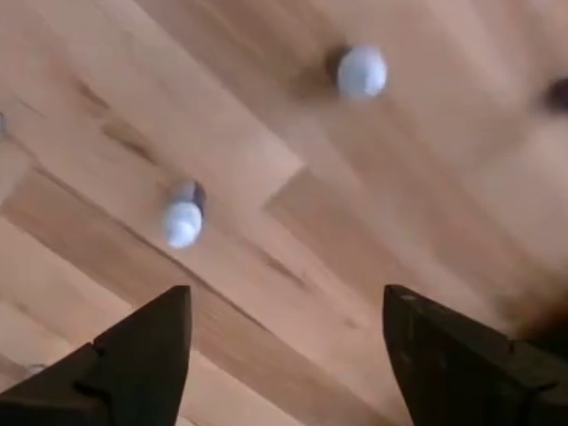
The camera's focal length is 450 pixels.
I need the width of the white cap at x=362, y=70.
2.0 cm
